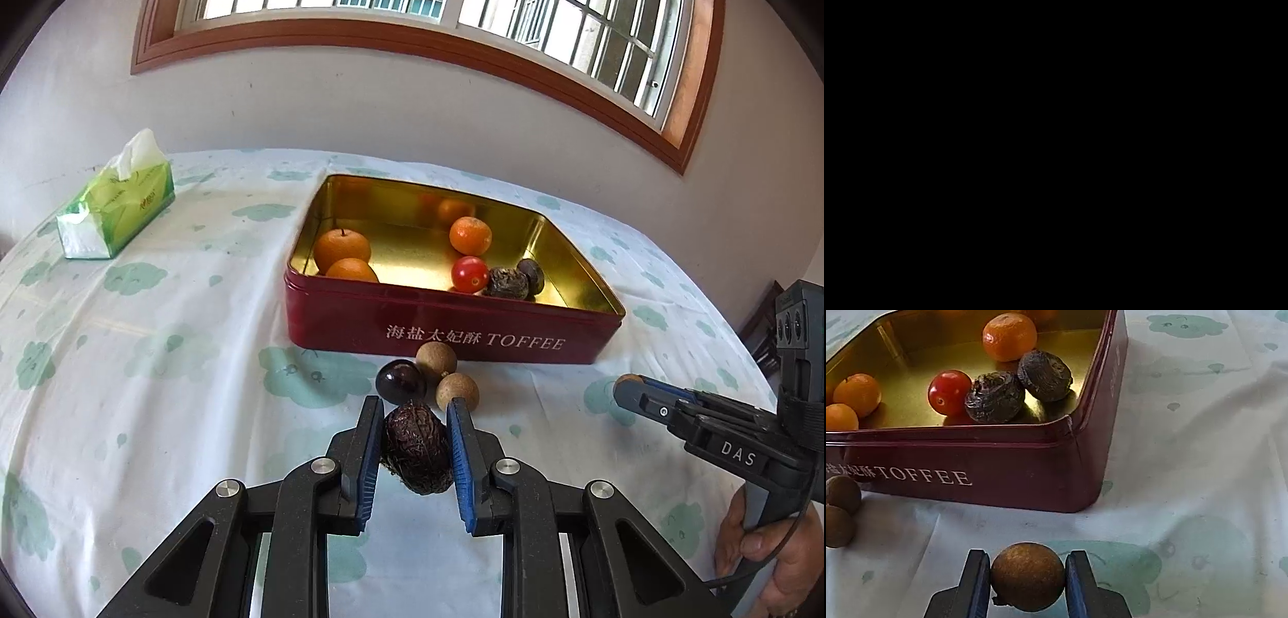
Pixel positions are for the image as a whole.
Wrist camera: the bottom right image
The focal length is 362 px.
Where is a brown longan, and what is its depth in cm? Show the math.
Position in the image: (1027, 577)
Opposite edges: (1027, 542), (1027, 612)
Size in pixels = 612 - 542 = 70 px
Real size ≈ 2.3 cm
Distance from the camera = focal length * real size / size in pixels = 362 * 2.3 / 70 = 11.9 cm
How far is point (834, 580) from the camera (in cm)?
16.9
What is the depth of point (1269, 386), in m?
0.182
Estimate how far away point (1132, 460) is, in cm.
17.4
